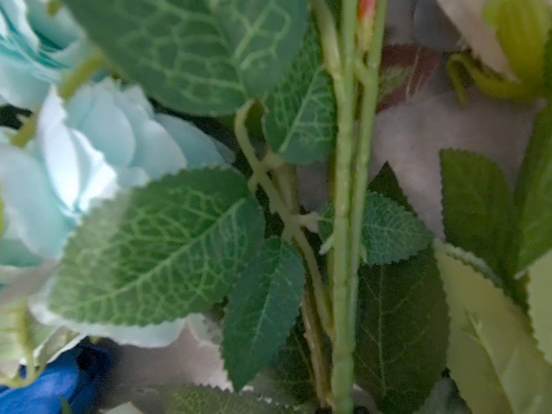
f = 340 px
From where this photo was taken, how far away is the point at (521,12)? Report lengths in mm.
Approximately 65 mm
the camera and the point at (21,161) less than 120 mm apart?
Yes
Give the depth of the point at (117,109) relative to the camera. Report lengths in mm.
Approximately 69 mm
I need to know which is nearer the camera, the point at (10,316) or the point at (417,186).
The point at (10,316)
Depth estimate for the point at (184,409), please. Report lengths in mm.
Approximately 100 mm
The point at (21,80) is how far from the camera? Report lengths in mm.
Approximately 89 mm
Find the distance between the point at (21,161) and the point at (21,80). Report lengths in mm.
Approximately 27 mm
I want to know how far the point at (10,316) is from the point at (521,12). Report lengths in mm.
Approximately 122 mm
